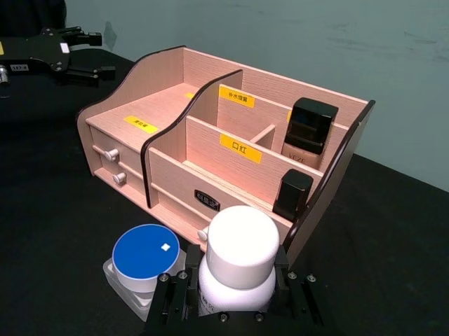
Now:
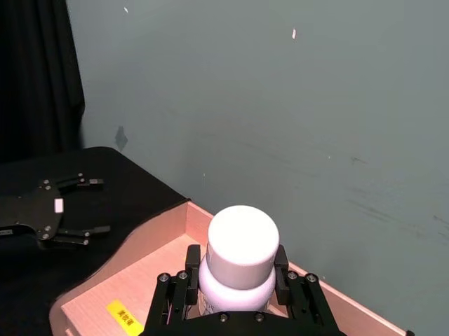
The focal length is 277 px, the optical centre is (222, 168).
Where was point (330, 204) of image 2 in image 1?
[314, 48]
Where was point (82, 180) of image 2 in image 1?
[81, 32]
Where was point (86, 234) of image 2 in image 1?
[95, 71]
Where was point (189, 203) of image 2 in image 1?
[184, 48]
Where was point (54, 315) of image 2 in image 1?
[80, 124]
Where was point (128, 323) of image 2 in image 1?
[143, 126]
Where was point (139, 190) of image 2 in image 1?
hidden
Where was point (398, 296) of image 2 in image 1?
[372, 122]
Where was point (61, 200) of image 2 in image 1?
[66, 44]
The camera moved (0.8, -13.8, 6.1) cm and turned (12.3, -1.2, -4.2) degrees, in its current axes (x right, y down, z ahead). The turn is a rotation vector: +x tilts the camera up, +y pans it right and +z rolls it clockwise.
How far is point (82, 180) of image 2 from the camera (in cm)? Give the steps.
Same point in image 1: (81, 32)
Lens distortion: small
With the camera's turn undone = (81, 32) rotated by (-12.3, 1.2, 4.2) degrees = (106, 92)
Shift in y = 92 - 180 = -88 px
Pixels from centre = 92 - 168 = -76 px
Depth = (focal length * move down - pixels from centre * move ahead) / shift = (277 * (-13.8) - (-76) * 6.1) / (-88) = (-3822.6 - (-463.6)) / (-88) = -3359 / (-88) = 38.2 cm
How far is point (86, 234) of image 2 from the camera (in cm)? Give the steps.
Same point in image 1: (95, 71)
Lens distortion: small
With the camera's turn undone = (95, 71) rotated by (-12.3, 1.2, 4.2) degrees = (113, 126)
Shift in y = 126 - 234 = -108 px
Pixels from centre = 126 - 168 = -42 px
Depth = (focal length * move down - pixels from centre * move ahead) / shift = (277 * (-13.8) - (-42) * 6.1) / (-108) = (-3822.6 - (-256.2)) / (-108) = -3566.4 / (-108) = 33.0 cm
